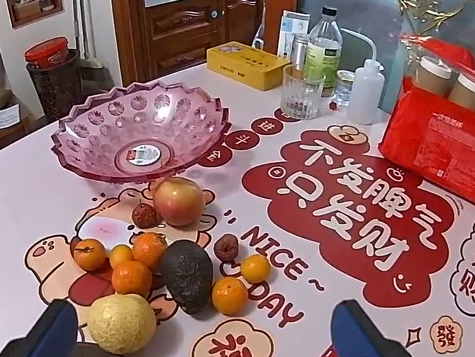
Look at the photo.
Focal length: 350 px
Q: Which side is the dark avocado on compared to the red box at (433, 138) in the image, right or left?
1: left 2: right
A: 1: left
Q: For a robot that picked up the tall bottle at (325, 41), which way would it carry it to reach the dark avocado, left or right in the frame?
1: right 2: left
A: 2: left
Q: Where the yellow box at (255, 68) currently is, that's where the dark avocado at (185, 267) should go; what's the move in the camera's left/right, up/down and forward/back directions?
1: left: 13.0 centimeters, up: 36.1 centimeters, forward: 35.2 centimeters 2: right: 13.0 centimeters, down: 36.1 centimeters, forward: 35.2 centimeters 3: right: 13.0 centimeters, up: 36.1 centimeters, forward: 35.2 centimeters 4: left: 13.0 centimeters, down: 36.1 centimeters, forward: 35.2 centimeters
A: 3: right: 13.0 centimeters, up: 36.1 centimeters, forward: 35.2 centimeters
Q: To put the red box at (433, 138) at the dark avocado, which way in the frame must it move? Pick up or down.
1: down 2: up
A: 1: down
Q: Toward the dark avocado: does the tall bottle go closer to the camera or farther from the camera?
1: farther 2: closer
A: 2: closer
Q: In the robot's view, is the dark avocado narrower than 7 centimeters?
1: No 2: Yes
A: 2: Yes
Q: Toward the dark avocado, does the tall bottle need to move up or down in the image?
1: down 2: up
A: 1: down
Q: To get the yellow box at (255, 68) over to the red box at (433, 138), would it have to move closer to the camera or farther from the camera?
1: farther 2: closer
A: 2: closer
